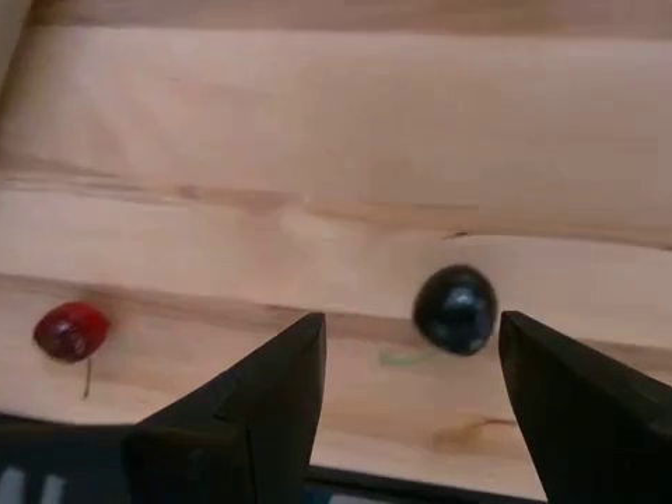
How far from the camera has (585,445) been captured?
0.067m

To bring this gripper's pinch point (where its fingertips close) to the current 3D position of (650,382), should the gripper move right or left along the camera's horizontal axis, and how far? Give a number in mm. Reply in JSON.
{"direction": "right", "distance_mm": 28}

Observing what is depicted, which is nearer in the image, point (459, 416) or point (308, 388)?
point (308, 388)

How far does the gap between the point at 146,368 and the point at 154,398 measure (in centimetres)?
2.0

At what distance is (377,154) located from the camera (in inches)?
4.97

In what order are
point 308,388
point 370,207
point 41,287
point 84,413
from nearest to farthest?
point 308,388, point 370,207, point 41,287, point 84,413

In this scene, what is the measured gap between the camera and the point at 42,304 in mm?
193

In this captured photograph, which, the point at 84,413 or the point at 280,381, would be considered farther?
the point at 84,413

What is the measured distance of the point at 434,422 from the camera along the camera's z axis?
0.181m

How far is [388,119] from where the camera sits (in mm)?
120

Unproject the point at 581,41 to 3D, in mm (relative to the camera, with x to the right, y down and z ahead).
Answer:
(57, -49, 100)

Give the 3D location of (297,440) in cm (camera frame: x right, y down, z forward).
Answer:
(-0.7, 3.4, 8.2)

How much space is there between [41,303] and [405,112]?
166mm

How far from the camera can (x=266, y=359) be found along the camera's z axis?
0.080 metres

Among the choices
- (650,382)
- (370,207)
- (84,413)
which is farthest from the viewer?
(84,413)

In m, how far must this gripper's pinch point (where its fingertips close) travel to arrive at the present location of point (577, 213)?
0.058

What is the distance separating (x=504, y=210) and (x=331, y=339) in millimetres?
79

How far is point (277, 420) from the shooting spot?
2.78 inches

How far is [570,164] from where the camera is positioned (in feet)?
0.378

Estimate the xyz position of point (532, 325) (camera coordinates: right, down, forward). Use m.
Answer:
(0.042, 0.016, 0.093)

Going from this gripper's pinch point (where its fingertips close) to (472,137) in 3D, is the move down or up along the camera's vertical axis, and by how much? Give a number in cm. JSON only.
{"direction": "up", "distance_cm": 4.9}

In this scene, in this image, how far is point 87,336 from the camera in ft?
0.581

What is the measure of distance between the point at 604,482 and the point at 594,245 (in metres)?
0.081

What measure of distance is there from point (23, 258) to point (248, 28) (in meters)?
0.129

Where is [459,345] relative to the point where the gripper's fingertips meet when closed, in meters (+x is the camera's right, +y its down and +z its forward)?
(0.016, 0.008, 0.023)

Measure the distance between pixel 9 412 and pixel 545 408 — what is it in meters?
0.271
